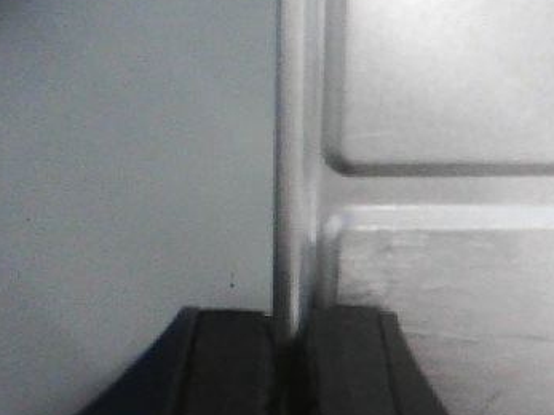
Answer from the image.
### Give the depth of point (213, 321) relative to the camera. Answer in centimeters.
10.8 cm

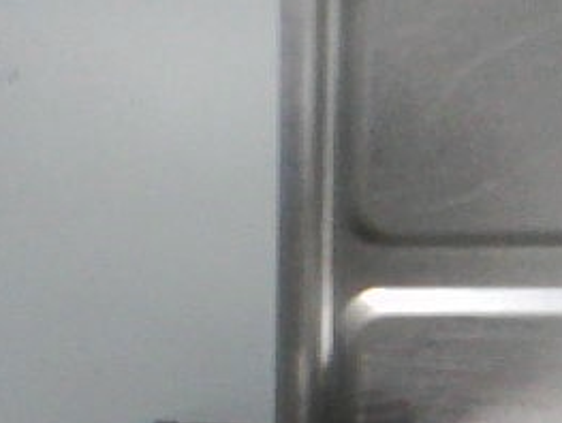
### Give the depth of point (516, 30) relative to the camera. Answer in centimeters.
12.2 cm

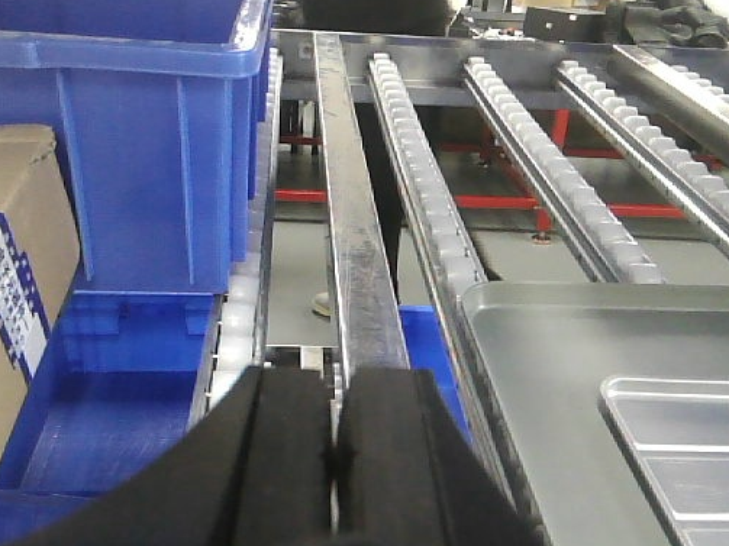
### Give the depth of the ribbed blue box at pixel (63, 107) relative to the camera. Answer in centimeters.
37.9 cm

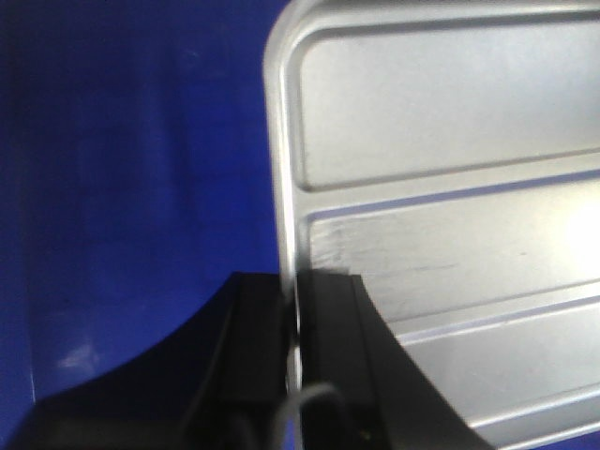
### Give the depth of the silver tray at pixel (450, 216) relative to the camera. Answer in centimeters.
14.7 cm

